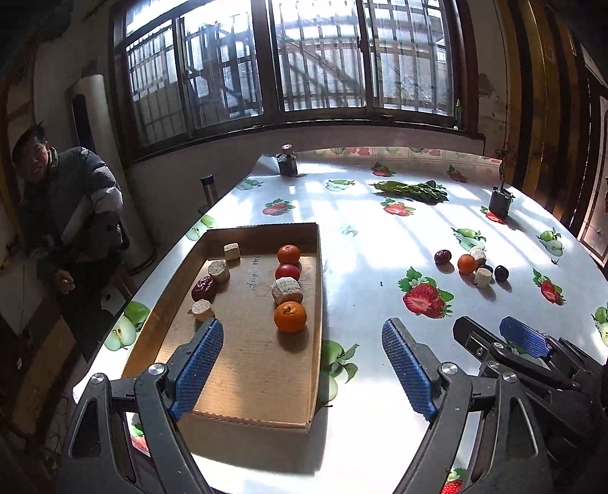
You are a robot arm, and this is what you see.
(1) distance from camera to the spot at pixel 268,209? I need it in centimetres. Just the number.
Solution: 52.5
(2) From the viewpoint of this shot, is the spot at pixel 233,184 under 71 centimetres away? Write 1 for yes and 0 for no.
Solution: 0
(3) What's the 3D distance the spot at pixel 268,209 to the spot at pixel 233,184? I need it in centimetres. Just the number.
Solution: 112.2
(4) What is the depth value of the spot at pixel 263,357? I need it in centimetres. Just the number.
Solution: 22.9
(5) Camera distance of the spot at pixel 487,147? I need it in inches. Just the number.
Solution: 41.3
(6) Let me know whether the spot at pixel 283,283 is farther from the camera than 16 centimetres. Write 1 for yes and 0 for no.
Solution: 1
